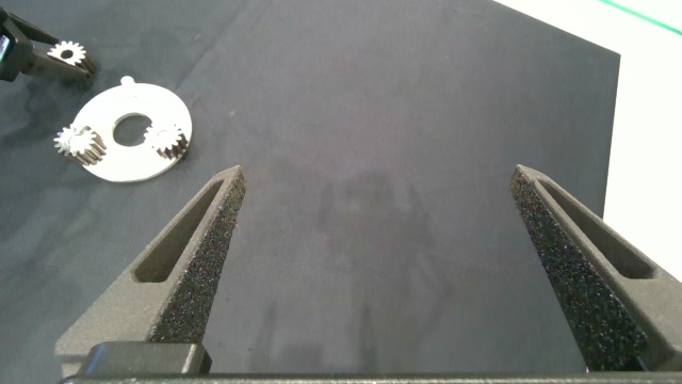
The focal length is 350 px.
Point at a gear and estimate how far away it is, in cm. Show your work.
Position in the image: (79, 142)
Edges: (72, 159), (90, 128)
Size in pixels = √((90 − 72)² + (159 − 128)²) = 36 px
Physical size ≈ 4.1 cm
Depth = focal length × physical size / size in pixels = 350 × 4.1 / 36 = 39.9 cm
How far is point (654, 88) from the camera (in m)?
0.594
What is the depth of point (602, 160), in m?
0.521
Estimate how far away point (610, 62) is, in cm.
60.2
